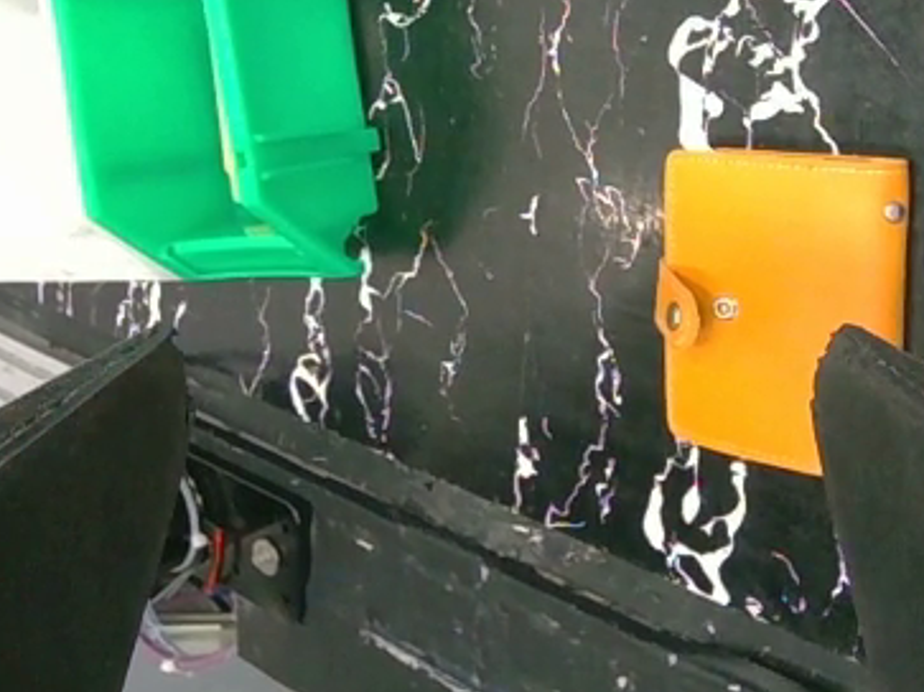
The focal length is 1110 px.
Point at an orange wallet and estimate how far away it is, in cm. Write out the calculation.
Position in the image: (782, 265)
Edges: (771, 464), (788, 154)
Span in pixels = sqrt((788 - 771)**2 + (464 - 154)**2) = 310 px
True span ~ 10.6 cm
Depth = focal length * true span / span in pixels = 1110 * 10.6 / 310 = 38.0 cm
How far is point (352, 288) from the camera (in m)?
0.52
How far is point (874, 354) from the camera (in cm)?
12.9
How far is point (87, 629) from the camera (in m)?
0.11
